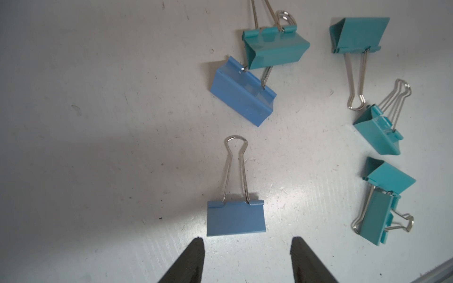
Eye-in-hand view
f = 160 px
### Along the gripper's axis, how far is the blue binder clip at 233,217 ahead of the jaws, in centimetres?
~3.7 cm

### The gripper needs to line up with the blue binder clip at 233,217; what side-to-side move does that take, in centimetres?
0.5 cm left

